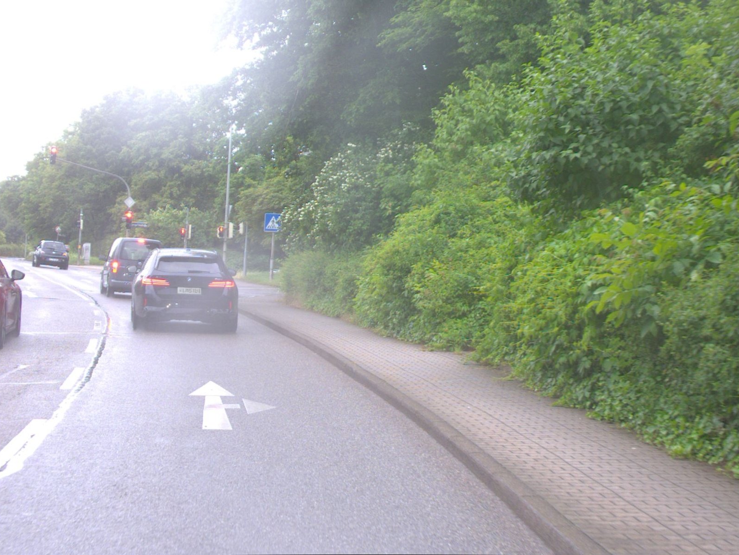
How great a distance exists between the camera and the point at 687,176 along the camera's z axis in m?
14.9

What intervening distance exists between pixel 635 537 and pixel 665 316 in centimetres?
469

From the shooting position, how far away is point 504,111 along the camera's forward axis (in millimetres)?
29224

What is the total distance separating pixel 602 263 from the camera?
569 inches

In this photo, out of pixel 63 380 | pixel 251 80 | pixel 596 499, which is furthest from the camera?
pixel 251 80

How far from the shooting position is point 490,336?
2353 centimetres

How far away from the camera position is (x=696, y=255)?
12.8 meters

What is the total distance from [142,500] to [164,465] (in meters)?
1.49

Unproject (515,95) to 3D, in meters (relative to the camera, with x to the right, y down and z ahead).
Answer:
(2.73, -3.35, 29.46)

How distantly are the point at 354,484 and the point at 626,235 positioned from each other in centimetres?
502

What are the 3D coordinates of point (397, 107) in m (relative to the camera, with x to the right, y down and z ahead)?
(0.80, -4.82, 45.46)

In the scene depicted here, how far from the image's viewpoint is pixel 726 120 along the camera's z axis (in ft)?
47.2

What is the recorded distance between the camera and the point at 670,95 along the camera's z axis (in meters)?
15.2

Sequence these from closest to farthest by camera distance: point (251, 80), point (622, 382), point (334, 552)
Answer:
point (334, 552), point (622, 382), point (251, 80)

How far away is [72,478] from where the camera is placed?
34.1 ft

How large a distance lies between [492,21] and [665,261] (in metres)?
19.7

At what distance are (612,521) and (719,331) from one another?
126 inches

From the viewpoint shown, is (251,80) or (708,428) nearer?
(708,428)

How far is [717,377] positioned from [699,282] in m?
1.27

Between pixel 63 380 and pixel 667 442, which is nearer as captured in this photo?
pixel 667 442

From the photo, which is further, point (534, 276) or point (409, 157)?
point (409, 157)

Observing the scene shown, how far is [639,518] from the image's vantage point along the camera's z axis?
336 inches

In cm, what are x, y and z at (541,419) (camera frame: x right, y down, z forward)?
(147, 121, 1359)
